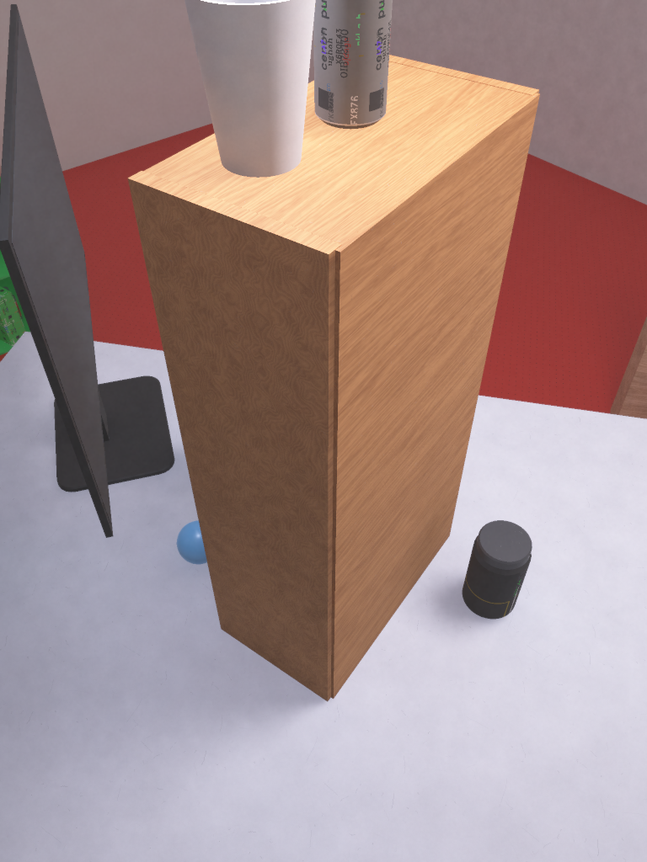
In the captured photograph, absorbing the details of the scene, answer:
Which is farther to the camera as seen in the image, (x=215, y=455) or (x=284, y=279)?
(x=215, y=455)

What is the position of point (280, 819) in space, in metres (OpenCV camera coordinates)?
(-0.044, 0.398, 0.741)

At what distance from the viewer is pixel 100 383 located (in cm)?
120.8

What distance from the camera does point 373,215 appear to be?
1.440ft

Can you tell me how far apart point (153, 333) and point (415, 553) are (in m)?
2.047

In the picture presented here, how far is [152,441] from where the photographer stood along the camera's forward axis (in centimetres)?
110.1

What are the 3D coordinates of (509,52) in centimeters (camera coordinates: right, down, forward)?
(91.4, -186.2, 356.3)

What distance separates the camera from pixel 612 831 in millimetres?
732

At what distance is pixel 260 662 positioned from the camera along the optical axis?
0.860 metres

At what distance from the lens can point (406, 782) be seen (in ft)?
2.512

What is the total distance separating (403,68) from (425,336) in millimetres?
231

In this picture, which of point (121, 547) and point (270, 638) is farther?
point (121, 547)

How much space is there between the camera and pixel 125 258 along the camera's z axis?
3067 mm

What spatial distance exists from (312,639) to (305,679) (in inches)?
4.23

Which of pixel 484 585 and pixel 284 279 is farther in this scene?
pixel 484 585

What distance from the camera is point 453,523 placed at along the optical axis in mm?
1004

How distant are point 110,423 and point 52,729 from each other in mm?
473
